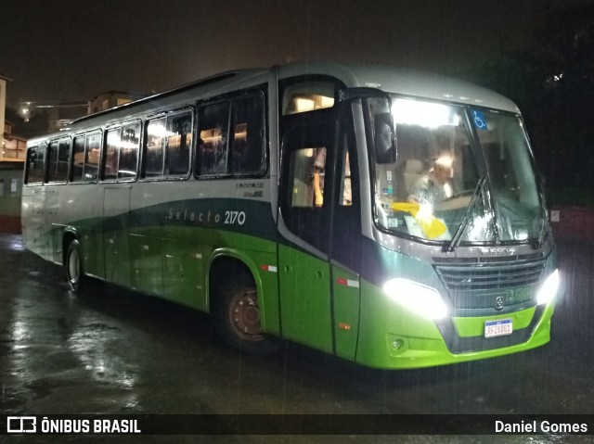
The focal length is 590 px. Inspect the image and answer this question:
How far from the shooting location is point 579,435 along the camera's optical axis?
4965mm

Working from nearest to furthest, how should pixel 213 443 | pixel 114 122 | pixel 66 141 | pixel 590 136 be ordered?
pixel 213 443 → pixel 114 122 → pixel 66 141 → pixel 590 136

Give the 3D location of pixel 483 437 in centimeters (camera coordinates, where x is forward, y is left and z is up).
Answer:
(486, -153, -178)

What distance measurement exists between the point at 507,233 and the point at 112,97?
163 feet

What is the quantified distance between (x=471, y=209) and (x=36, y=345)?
5.58m

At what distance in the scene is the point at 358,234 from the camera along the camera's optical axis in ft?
18.2

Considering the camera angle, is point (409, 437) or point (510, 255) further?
point (510, 255)

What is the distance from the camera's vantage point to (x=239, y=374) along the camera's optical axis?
21.4 ft

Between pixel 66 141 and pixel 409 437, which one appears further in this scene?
pixel 66 141

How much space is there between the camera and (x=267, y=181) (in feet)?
21.8

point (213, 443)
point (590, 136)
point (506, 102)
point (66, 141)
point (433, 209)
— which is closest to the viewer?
point (213, 443)

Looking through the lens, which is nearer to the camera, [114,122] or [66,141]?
[114,122]

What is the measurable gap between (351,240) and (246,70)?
2933 mm

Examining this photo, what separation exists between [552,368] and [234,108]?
194 inches

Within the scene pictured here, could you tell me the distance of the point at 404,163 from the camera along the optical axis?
579 cm

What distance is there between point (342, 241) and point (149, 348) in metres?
3.22

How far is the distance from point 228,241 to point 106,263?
13.6ft

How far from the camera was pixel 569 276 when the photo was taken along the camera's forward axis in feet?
48.0

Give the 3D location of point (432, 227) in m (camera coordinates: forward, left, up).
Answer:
(5.61, -1.28, -0.05)

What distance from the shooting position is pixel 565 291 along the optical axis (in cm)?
1273

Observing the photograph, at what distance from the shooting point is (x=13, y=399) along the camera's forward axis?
5.64 meters

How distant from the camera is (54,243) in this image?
1279 centimetres

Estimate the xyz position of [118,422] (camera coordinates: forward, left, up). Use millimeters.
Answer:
(5102, 1540, -1729)
